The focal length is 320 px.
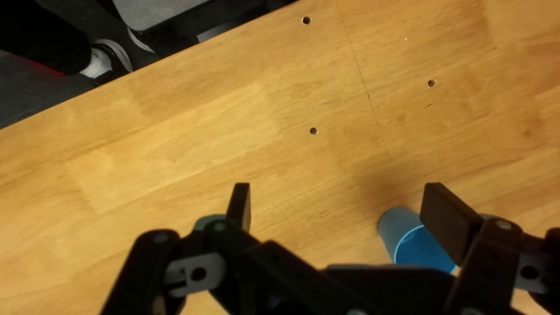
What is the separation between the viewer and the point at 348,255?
1.465 feet

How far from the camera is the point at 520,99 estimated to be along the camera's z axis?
0.41m

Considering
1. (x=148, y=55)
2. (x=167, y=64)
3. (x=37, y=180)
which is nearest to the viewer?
(x=167, y=64)

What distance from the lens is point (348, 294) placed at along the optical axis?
7.4 centimetres

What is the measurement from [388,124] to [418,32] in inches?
4.52

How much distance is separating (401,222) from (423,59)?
0.659 ft

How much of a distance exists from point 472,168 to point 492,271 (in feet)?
1.29

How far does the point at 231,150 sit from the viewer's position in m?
0.41

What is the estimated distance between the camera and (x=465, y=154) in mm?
421

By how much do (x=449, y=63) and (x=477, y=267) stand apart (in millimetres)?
376

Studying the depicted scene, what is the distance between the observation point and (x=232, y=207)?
0.13 meters

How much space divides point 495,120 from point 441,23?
0.14 metres

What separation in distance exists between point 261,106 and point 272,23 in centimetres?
9.8

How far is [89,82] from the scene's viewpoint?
3.521 ft

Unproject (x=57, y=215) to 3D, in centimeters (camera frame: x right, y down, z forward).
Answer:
(-29.4, 7.4, 42.2)

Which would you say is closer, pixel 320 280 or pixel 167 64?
pixel 320 280

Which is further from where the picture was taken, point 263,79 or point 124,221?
point 124,221

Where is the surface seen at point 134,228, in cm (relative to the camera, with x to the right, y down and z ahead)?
(-19.5, 9.3, 42.9)

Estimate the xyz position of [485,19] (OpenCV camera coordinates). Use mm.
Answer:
(246, -168, 386)

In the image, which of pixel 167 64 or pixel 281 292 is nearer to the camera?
pixel 281 292

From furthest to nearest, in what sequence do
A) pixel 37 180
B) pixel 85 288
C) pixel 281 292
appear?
pixel 85 288 → pixel 37 180 → pixel 281 292

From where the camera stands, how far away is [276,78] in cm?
39.3

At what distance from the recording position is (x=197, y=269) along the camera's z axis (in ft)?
0.36
